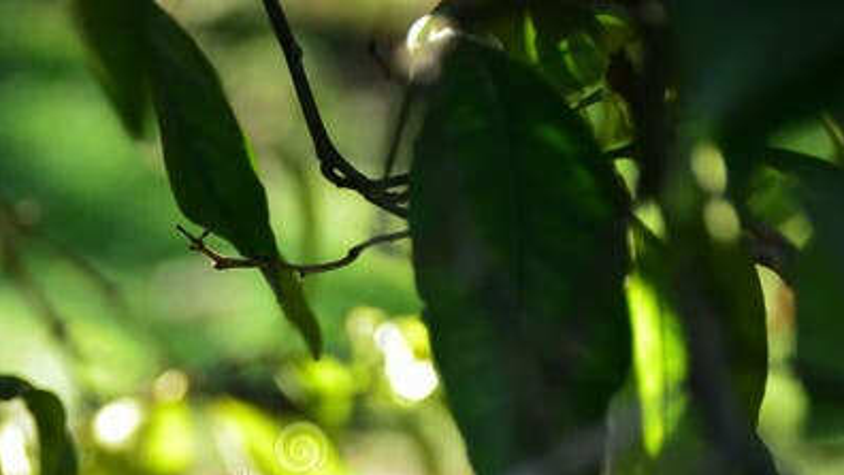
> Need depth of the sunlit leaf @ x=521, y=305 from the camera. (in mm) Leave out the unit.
631
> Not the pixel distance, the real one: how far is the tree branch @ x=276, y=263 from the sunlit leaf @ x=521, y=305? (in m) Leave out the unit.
0.088
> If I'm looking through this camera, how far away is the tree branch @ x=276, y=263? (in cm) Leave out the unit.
70.1
